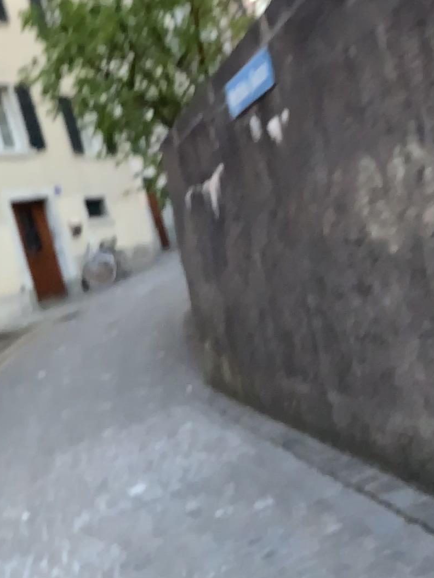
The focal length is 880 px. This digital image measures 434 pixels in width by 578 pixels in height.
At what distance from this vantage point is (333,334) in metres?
4.52

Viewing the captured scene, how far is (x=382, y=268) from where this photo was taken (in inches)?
151

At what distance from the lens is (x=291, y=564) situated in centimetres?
358

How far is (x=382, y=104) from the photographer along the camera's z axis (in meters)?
3.51

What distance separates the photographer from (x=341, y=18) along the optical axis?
3695 millimetres

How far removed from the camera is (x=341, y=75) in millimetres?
3815

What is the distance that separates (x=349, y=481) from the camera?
4.26 metres

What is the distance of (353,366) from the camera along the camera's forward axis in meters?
4.35
